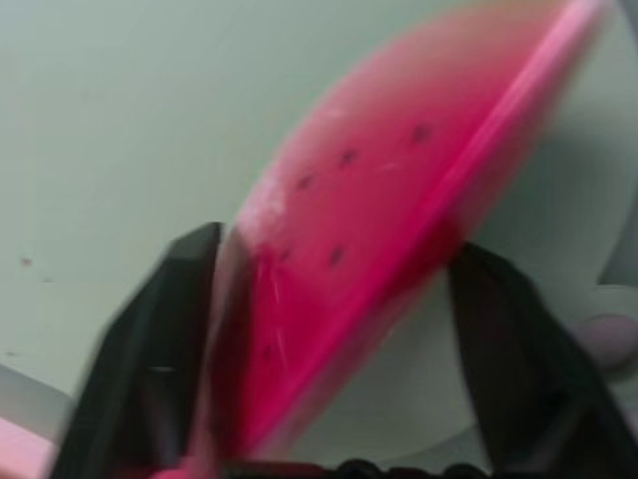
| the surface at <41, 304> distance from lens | 0.171m |
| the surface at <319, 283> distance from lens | 0.091m |
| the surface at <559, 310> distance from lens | 0.148m |
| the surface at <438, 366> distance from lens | 0.156m |
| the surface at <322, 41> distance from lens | 0.133m |
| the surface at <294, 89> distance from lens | 0.138m |
